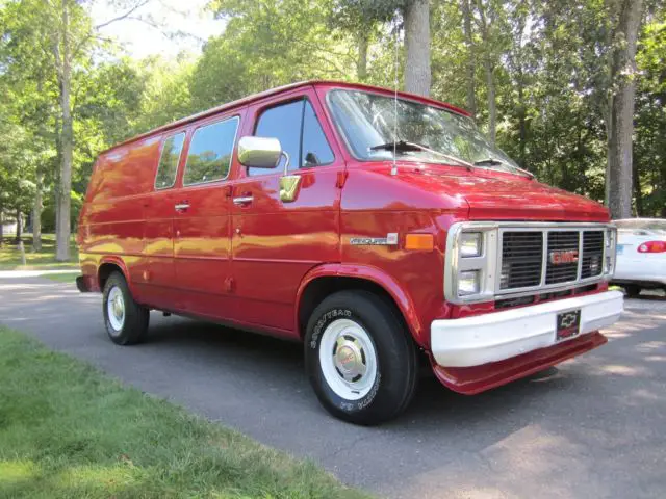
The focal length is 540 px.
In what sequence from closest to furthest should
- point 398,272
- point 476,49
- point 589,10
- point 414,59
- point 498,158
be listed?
point 398,272
point 498,158
point 414,59
point 589,10
point 476,49

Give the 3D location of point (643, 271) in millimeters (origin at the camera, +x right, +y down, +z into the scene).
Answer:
(5264, 379, 9211)

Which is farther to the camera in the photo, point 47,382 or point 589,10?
point 589,10

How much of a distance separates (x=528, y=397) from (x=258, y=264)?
7.45 ft

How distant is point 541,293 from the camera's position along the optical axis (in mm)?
3551

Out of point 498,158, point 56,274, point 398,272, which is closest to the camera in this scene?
point 398,272

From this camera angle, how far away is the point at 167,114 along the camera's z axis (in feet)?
103

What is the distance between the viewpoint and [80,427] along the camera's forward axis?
10.8ft

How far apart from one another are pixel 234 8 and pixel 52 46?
7.84 meters

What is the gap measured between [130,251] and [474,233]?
4.17 m

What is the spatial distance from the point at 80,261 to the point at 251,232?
13.4ft

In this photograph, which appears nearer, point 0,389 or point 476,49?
point 0,389

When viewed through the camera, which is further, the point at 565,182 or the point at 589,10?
the point at 565,182

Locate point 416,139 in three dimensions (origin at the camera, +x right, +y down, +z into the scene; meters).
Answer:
(0.64, -0.84, 4.16)

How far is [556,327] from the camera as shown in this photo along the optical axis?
3484mm

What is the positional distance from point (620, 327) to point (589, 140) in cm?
2433

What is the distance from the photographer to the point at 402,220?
3.24 m

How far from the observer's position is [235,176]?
4.52m

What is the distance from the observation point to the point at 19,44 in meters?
21.5

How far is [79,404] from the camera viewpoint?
12.3 feet

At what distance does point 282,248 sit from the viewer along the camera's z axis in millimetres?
4012

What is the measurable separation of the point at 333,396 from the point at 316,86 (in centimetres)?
224

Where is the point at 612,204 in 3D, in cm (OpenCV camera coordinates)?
(737, -119, 1433)
